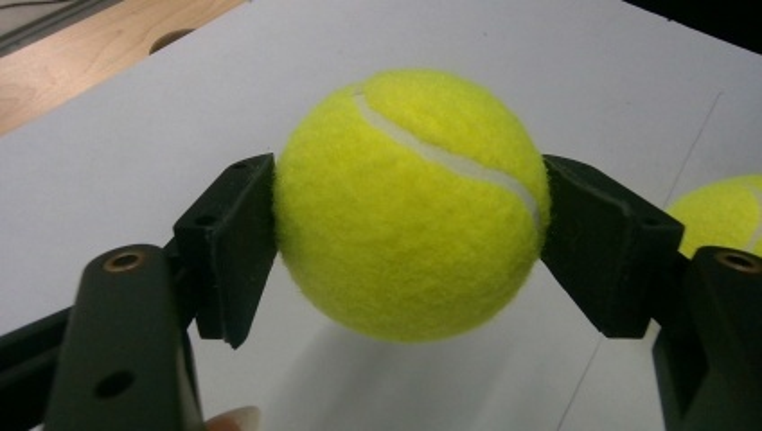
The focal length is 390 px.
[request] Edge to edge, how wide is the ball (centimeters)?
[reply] 5.5
